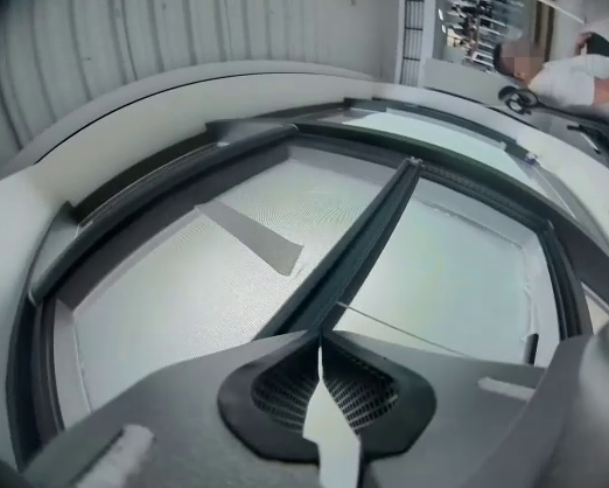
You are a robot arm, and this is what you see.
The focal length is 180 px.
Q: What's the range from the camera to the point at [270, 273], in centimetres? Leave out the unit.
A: 26.0
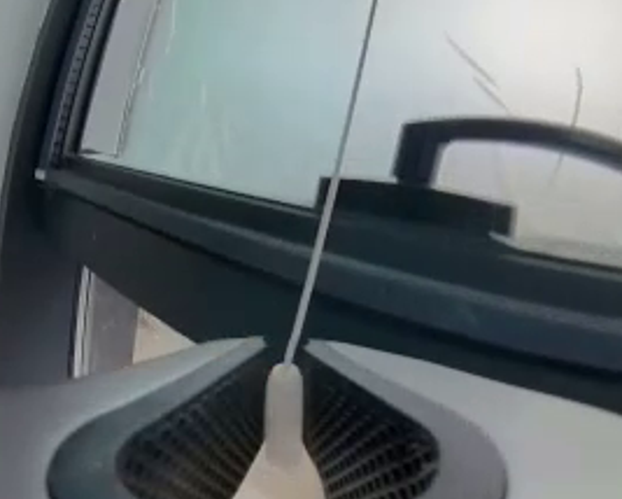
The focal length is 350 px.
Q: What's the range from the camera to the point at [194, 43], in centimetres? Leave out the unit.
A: 32.1
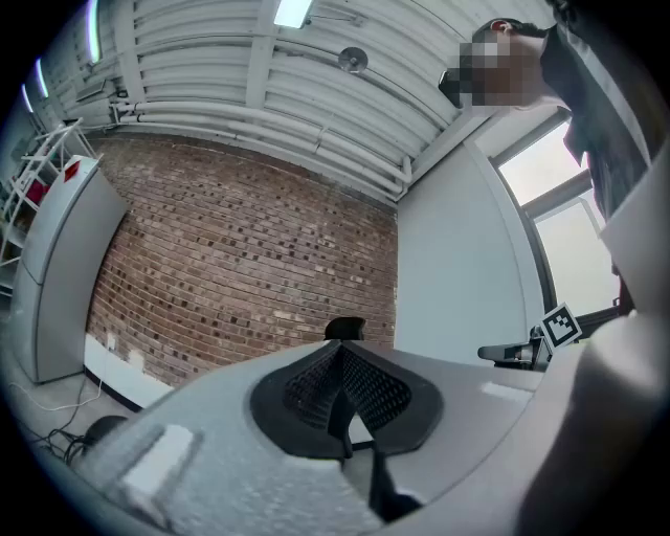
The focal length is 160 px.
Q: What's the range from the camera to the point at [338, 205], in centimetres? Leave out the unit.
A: 151.0
